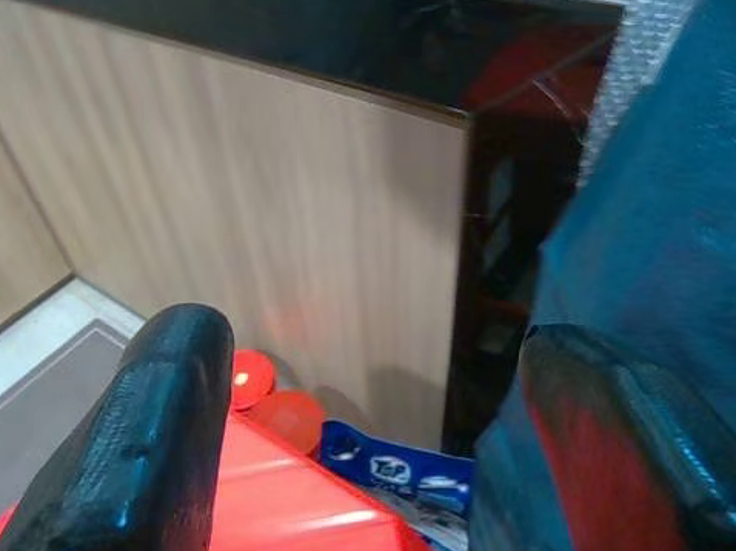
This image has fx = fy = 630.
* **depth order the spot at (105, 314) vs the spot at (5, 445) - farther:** The spot at (105, 314)
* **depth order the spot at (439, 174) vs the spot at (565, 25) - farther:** The spot at (439, 174)
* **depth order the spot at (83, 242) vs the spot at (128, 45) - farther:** The spot at (83, 242)
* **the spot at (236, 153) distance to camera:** 66 centimeters
